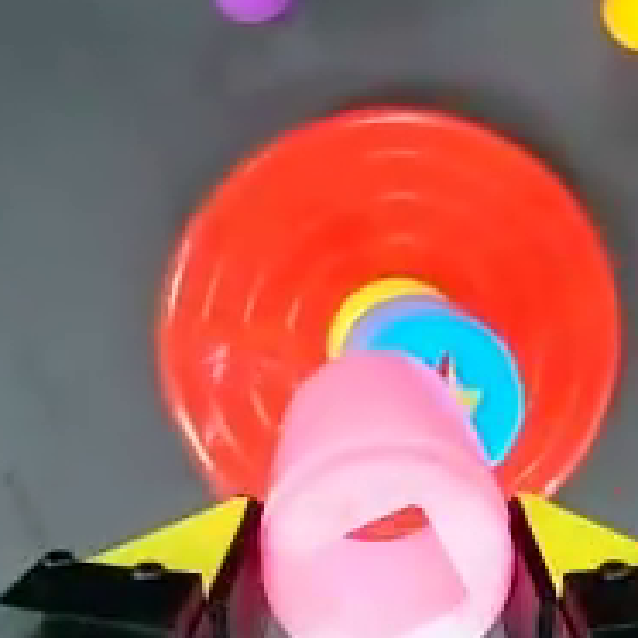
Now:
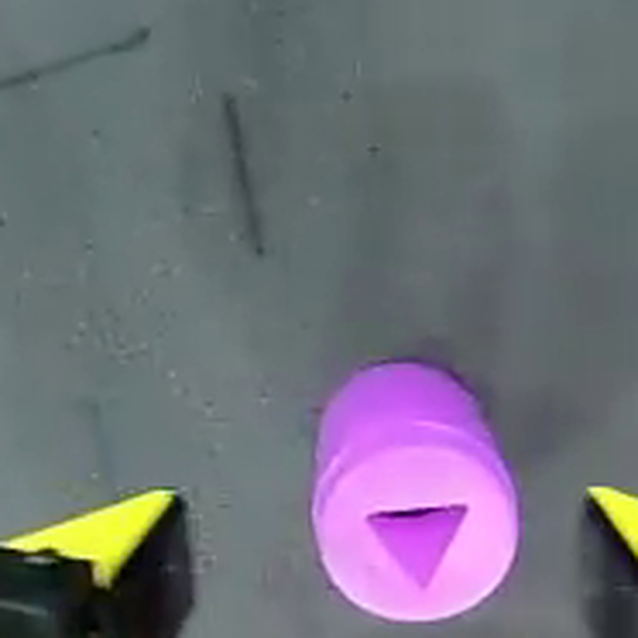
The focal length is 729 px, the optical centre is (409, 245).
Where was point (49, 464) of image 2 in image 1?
[70, 42]
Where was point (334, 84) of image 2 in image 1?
out of view
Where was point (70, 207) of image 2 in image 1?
out of view
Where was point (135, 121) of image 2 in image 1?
out of view
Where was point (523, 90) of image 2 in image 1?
out of view
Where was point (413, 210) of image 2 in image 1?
out of view
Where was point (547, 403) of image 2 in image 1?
out of view
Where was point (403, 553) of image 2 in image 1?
out of view
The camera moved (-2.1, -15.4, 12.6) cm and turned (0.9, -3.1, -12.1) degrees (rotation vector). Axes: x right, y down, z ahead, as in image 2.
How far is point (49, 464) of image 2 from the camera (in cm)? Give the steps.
Same point in image 1: (70, 42)
Lens distortion: too large to triangulate
Depth by eye: about 14.6 cm
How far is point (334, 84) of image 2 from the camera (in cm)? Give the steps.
Same point in image 1: out of view, so can't triangulate
Depth by eye: about 14.9 cm
